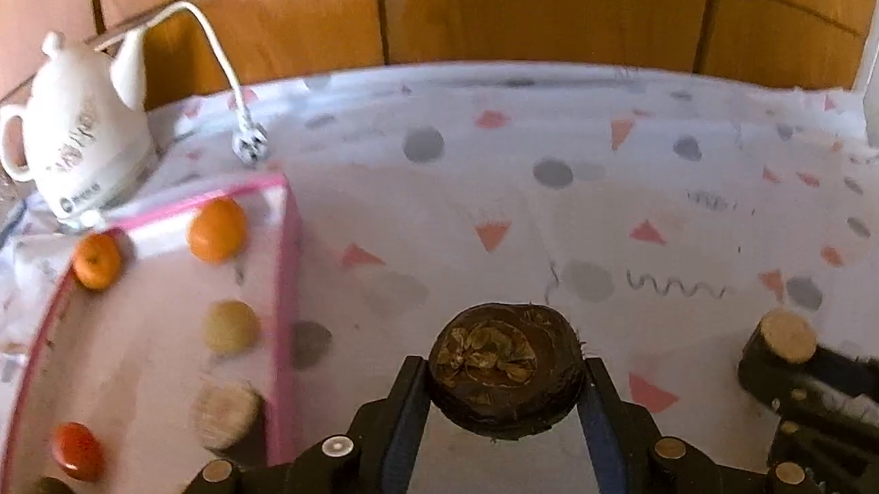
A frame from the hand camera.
- in the image, relative to the pale round fruit seen at <231, 326>, is the dark brown round fruit seen at <505, 368> left or right?
- Right.
- Compared with the pink-rimmed tray seen at <283, 300>, which side is the dark brown round fruit seen at <505, 368> on in the image, left or right?
- Right.
- Taking the dark brown round fruit seen at <505, 368> as the reference, is the pink-rimmed tray seen at <283, 300> farther or closer from the camera's point of view?
- Farther.
- hey, quick one: if someone slid the dark brown round fruit seen at <505, 368> over to the pale round fruit seen at <231, 326>, would it be getting closer to the camera or farther from it?
- Farther.
- Does the dark brown round fruit seen at <505, 368> measure under 0.021 meters across?
- No.
